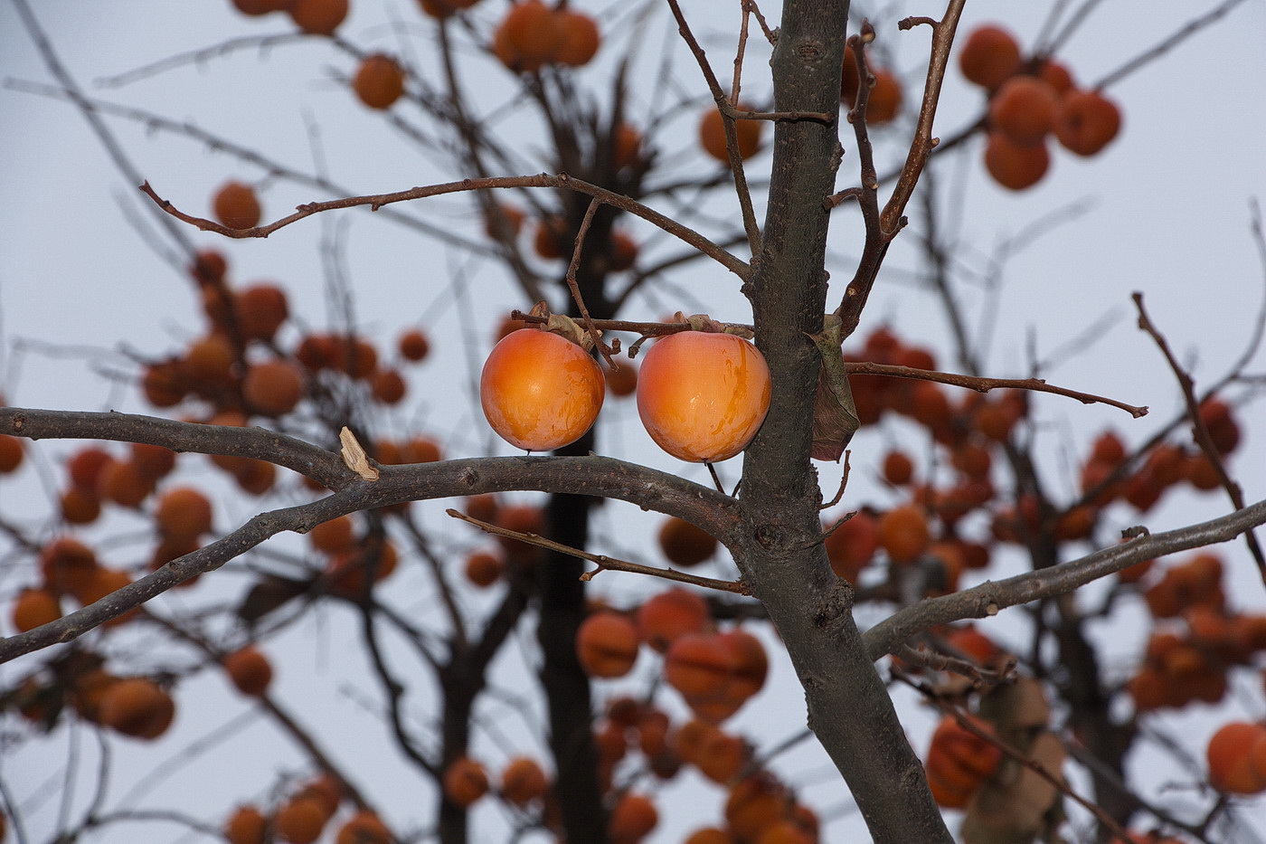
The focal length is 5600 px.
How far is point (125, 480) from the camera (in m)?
4.763
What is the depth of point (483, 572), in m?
5.299
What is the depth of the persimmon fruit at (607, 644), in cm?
381.1
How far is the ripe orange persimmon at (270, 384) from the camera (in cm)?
452.4
